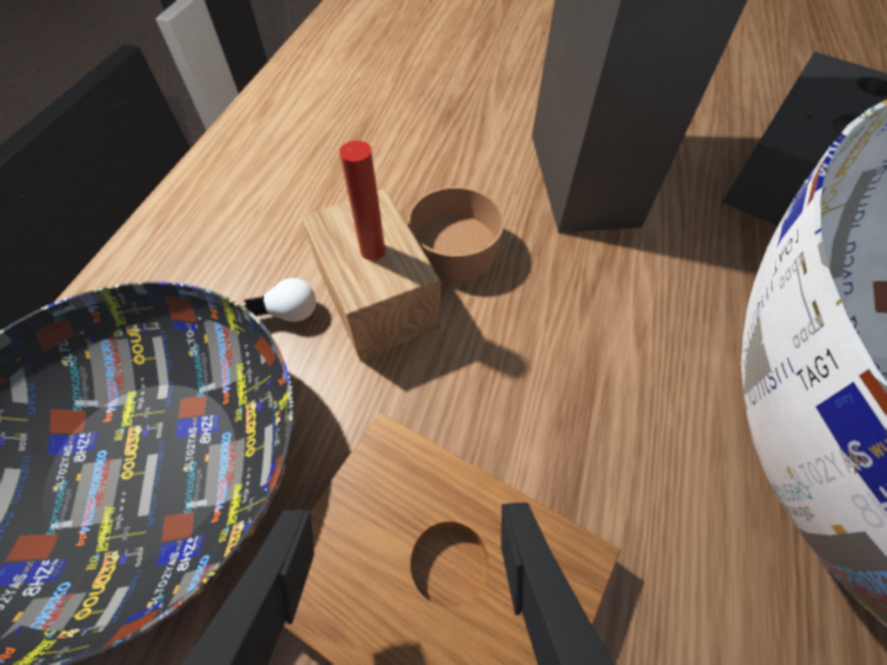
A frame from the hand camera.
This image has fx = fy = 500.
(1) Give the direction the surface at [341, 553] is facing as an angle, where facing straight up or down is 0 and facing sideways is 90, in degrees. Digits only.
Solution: 0
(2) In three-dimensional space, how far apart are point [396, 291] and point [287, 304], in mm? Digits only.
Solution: 68
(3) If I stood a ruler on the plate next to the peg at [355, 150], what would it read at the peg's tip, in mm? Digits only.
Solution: 63
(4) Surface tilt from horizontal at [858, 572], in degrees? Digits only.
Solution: 71
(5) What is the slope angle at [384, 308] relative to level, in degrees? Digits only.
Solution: 90
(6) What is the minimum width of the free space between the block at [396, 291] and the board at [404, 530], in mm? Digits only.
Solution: 42
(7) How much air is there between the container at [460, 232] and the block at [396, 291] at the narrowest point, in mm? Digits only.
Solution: 5
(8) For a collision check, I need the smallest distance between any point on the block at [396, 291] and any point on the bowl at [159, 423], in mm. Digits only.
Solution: 35
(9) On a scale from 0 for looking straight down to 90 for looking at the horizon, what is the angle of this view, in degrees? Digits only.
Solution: 33
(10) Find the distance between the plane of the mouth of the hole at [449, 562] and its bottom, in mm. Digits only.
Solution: 12
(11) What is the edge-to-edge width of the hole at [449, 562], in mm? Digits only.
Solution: 33
